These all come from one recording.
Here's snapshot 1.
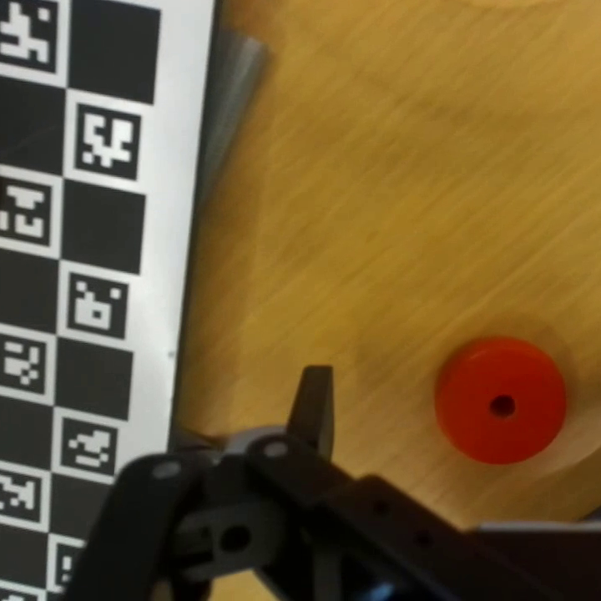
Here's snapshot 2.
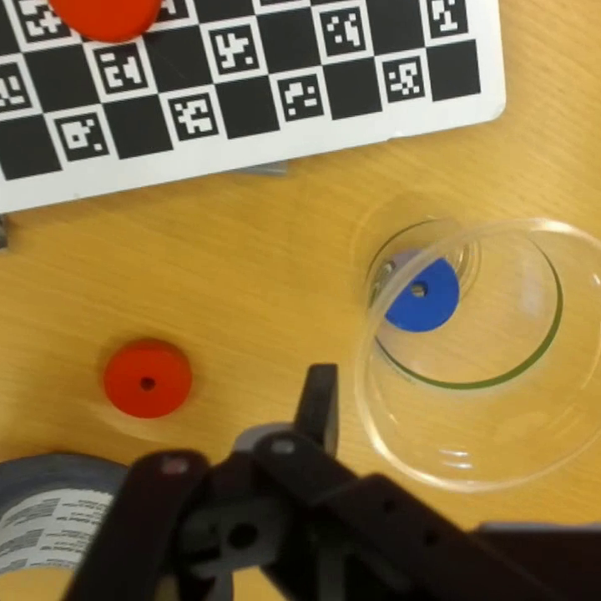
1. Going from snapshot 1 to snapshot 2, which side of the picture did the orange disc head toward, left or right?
left
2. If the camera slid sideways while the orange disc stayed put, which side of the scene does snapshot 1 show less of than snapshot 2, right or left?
right
